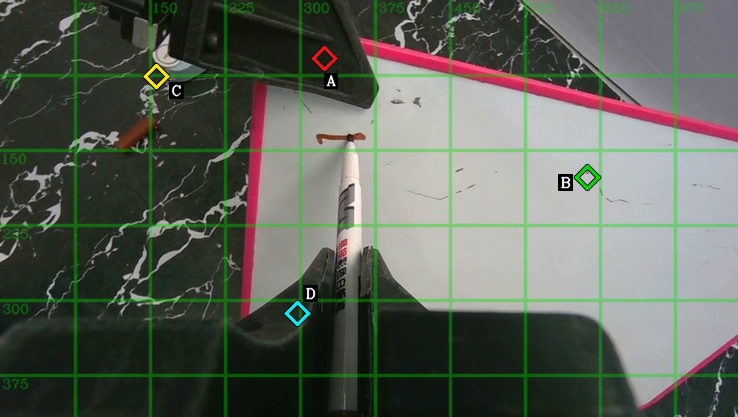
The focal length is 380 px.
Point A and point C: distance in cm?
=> About 30.2 cm, straight-line.
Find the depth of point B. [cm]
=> I'd say 21.8 cm.
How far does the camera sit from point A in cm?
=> It's roughly 15.9 cm from the lens.
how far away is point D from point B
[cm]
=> It's about 20.2 cm.
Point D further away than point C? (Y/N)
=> N
